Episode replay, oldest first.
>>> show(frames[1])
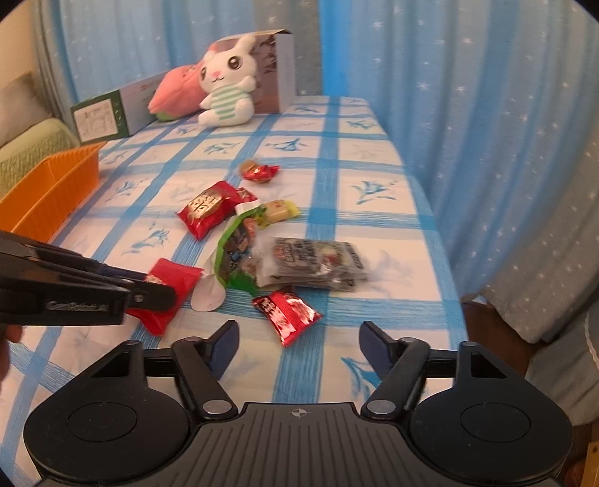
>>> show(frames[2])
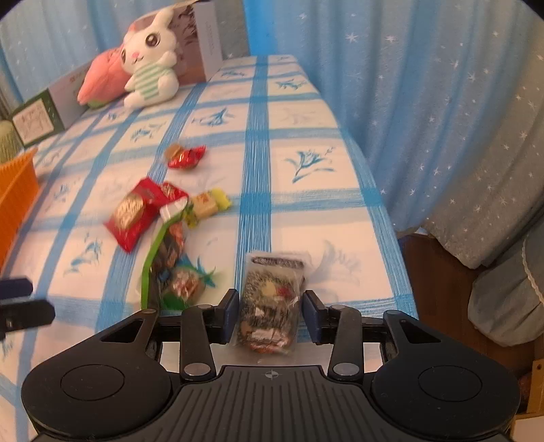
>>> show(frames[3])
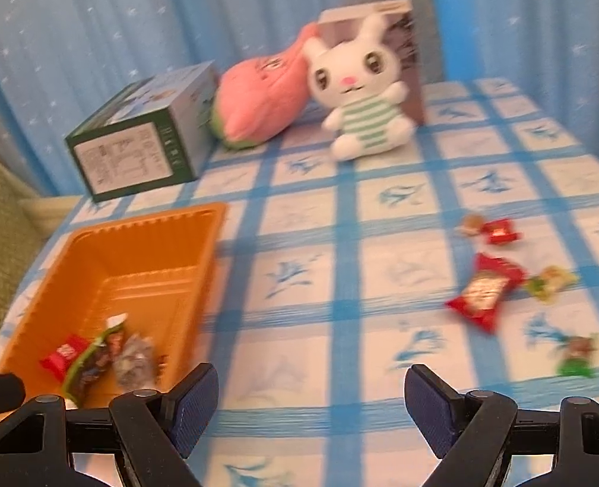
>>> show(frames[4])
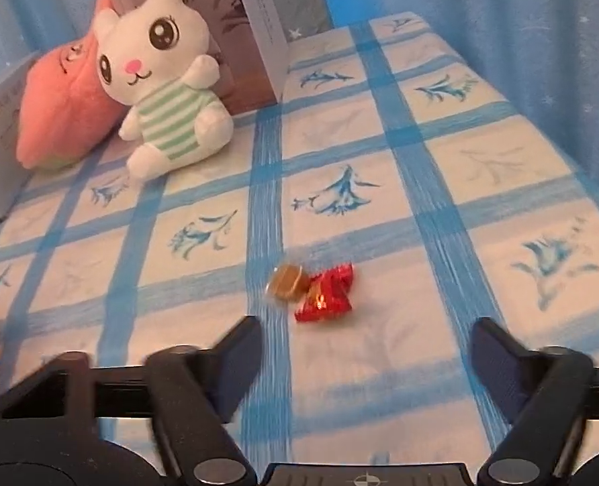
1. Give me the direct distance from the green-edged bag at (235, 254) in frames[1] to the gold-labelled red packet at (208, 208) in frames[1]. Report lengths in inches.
Around 2.9 inches
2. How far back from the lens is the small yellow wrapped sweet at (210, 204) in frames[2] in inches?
Around 8.8 inches
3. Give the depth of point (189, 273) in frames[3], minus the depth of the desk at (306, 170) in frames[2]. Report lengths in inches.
9.4 inches
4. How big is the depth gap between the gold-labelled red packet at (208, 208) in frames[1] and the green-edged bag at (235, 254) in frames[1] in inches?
Around 1.7 inches
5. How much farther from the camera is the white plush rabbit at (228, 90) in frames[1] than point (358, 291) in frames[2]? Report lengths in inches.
10.2 inches
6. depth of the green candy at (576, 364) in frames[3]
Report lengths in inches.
Around 11.1 inches
